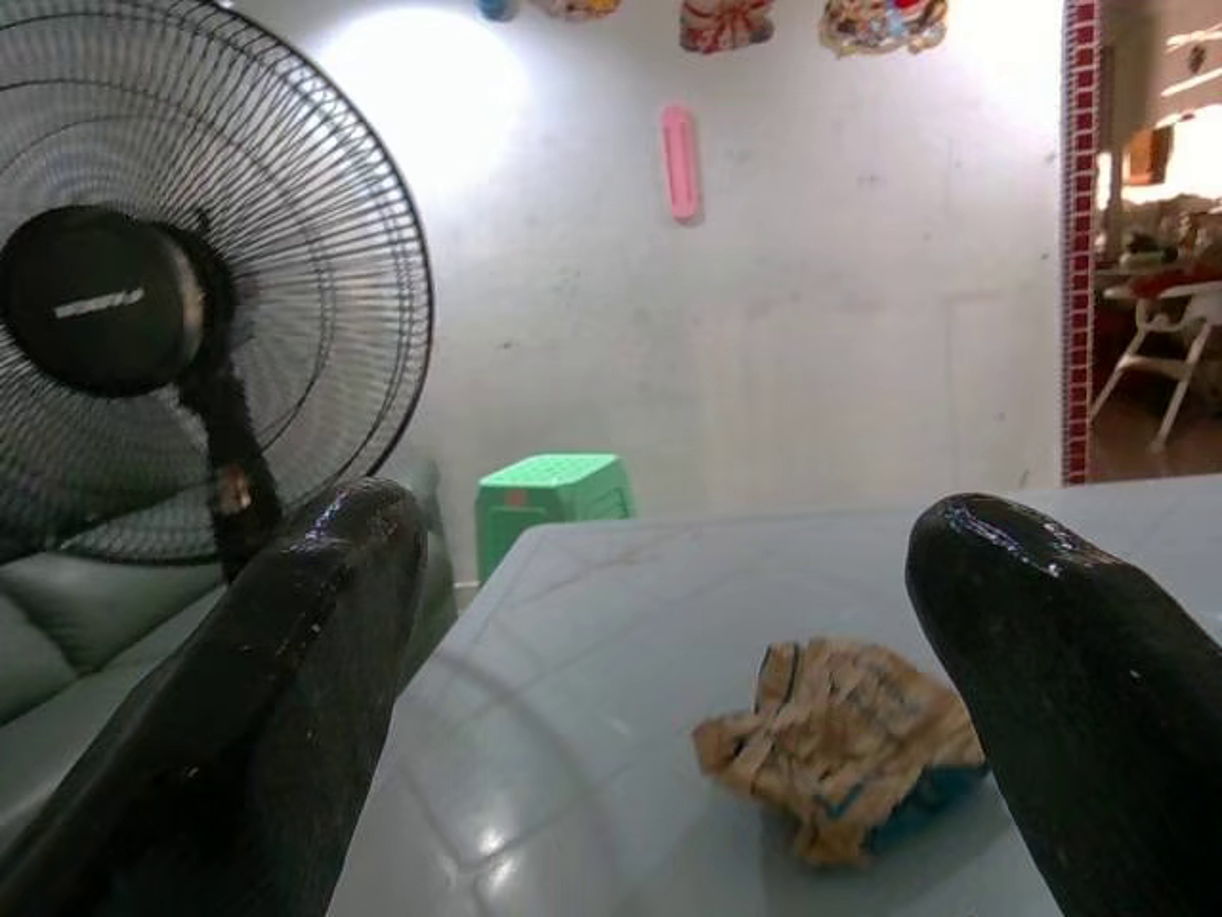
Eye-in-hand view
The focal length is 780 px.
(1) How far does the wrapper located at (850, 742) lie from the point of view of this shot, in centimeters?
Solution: 33.1 centimeters
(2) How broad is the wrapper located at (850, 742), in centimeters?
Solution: 9.9 centimeters
